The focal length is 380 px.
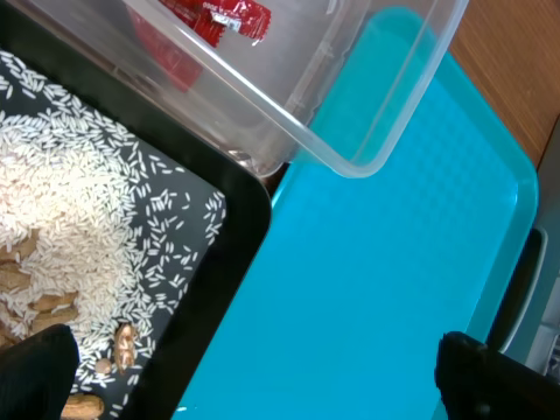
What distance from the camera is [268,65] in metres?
0.258

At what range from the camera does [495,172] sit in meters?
0.413

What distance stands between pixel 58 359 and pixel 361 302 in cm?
27.1

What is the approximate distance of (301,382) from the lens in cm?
29.6

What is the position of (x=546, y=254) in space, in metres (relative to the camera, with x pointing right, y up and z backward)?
(0.281, -0.047, -0.414)

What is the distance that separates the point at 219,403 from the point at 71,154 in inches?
7.43

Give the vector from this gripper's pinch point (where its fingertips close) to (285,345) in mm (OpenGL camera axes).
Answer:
(10, -68, -190)

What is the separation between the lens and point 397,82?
0.202 m

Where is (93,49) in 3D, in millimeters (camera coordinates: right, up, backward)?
(-101, 87, -199)

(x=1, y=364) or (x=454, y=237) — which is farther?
(x=454, y=237)

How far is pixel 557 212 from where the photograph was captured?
1.402 feet

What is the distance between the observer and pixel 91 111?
0.663 feet

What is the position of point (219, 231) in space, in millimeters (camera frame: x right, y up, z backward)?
(-40, -14, -249)

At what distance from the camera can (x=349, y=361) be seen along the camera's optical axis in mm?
321

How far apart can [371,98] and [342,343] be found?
7.95 inches

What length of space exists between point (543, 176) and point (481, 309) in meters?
0.177

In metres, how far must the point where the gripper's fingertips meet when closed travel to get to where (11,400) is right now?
0.052

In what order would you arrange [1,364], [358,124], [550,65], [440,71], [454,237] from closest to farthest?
[1,364]
[358,124]
[440,71]
[454,237]
[550,65]

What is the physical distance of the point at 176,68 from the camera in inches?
7.49

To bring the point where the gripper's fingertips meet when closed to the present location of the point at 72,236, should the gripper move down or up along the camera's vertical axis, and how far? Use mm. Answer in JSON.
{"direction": "up", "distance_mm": 20}

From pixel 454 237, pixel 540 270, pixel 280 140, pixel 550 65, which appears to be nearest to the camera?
pixel 280 140

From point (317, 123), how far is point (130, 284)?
6.67 inches

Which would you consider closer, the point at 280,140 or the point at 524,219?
the point at 280,140

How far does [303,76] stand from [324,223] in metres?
0.110

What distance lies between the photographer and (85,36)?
0.640ft

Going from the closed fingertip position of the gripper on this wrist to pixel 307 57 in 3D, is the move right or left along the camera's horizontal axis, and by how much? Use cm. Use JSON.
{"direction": "right", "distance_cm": 2.6}
